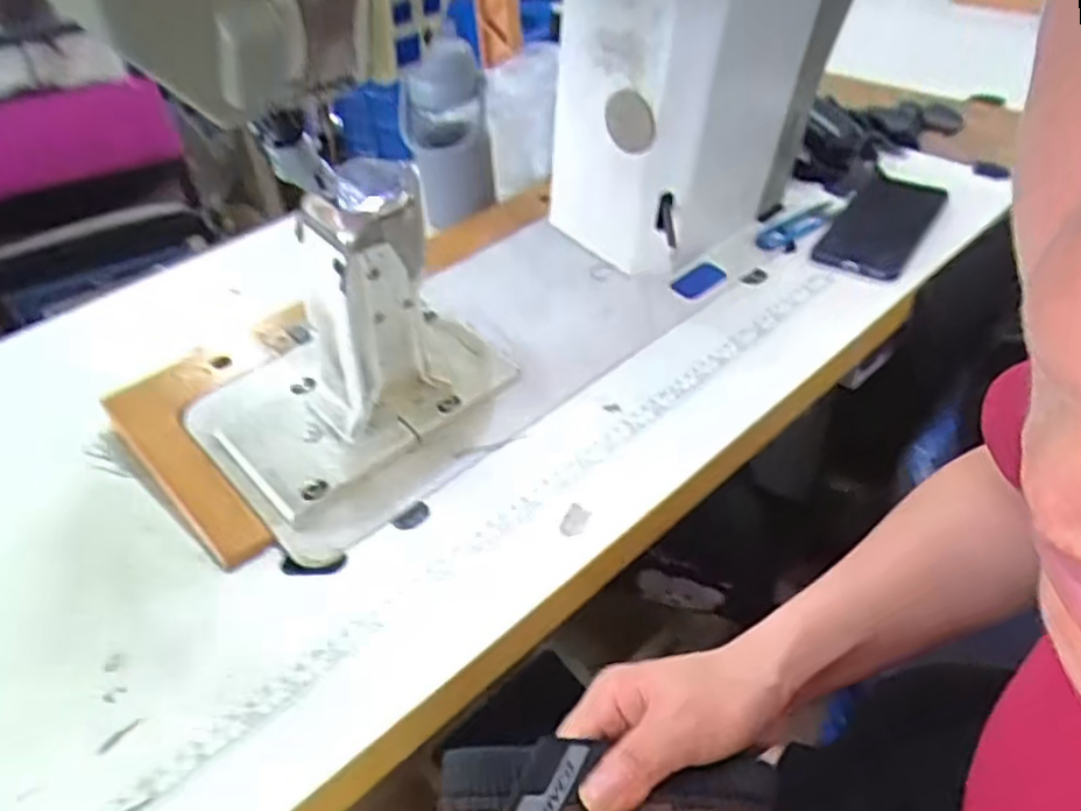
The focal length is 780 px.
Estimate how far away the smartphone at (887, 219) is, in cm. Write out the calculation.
Edge pixels: (810, 258), (946, 192)
Actual size parallel to the image plane: about 14.3 cm
Size in pixels = sqrt((946 - 810)^2 + (258 - 192)^2) = 151 px
Distance = focal length * actual size / size in pixels = 780 * 14.3 / 151 = 73.9 cm
